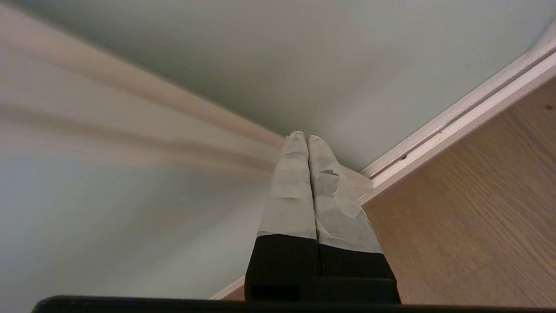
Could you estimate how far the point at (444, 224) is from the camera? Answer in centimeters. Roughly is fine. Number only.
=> 66
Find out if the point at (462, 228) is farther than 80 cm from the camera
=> No.
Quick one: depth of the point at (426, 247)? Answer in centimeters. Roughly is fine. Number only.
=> 67
